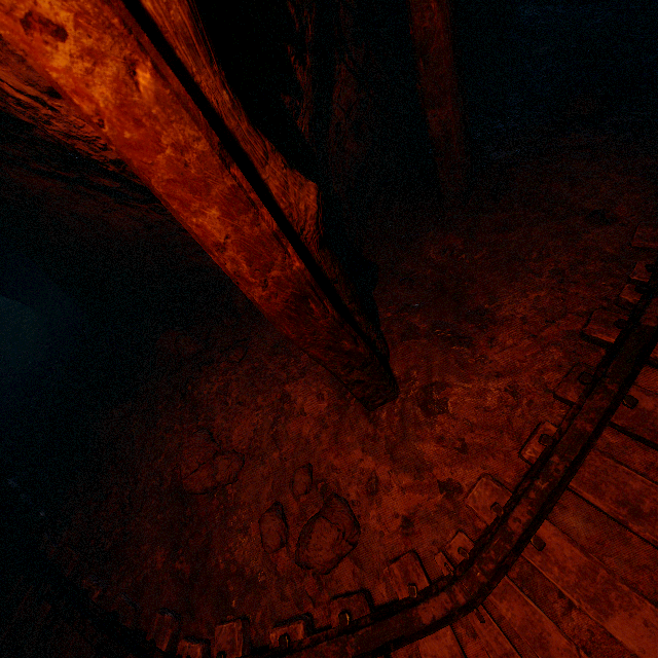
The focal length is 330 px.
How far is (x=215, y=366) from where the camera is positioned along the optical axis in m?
2.99

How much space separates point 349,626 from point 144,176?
6.95 feet

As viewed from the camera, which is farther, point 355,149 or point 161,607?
point 355,149

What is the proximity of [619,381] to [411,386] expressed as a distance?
1.05 metres

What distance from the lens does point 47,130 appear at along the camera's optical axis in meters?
1.82

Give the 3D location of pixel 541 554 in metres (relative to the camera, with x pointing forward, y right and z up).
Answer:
(1.50, 0.97, -1.03)

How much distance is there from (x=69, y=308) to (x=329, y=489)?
16.5 feet

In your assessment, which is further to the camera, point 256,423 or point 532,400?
point 256,423

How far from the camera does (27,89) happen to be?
5.19ft

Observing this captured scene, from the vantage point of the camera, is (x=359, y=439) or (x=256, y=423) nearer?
(x=359, y=439)

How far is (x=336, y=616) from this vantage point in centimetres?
170

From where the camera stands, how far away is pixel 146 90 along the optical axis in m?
0.70

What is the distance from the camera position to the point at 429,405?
6.79 ft

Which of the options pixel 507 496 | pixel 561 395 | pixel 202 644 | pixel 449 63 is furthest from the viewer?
pixel 449 63

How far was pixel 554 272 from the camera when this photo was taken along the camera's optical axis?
7.28ft

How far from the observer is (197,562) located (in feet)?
7.18

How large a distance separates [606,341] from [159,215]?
3.40m

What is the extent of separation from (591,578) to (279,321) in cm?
171

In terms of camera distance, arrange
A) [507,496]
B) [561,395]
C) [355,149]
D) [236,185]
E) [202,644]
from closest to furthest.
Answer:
[236,185]
[507,496]
[561,395]
[202,644]
[355,149]

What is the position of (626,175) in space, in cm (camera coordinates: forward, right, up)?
(229, 207, 107)

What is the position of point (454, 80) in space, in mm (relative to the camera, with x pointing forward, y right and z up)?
(2148, 822, 1621)

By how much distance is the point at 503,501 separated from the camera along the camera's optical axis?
5.44ft

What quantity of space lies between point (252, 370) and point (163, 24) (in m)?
2.36
